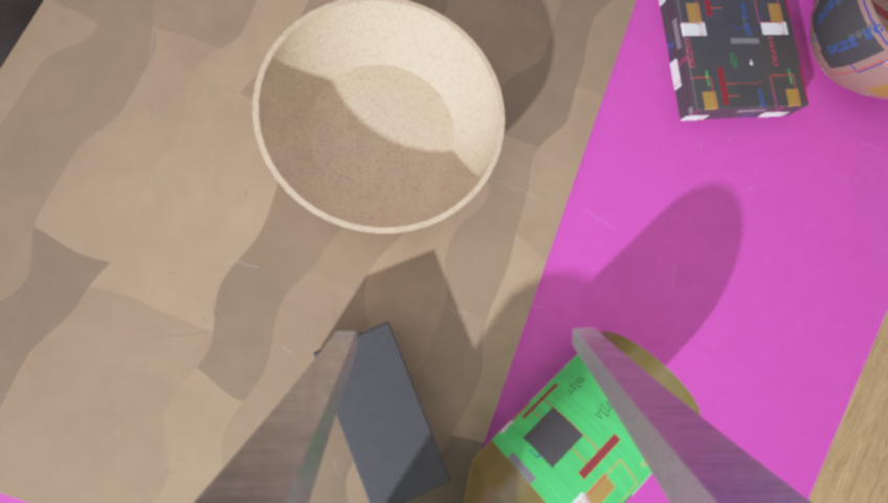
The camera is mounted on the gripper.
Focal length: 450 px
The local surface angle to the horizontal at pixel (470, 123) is 47°.
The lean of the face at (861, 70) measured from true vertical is 16°.
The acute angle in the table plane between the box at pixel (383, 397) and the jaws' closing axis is 69°.
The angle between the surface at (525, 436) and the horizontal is 65°.
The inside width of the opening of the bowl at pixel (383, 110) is 12.7 centimetres.
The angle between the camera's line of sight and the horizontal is 79°.
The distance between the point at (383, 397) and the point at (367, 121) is 15.7 centimetres.
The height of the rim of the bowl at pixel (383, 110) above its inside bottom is 3.0 centimetres.
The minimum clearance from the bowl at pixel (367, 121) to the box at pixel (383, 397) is 4.7 centimetres.
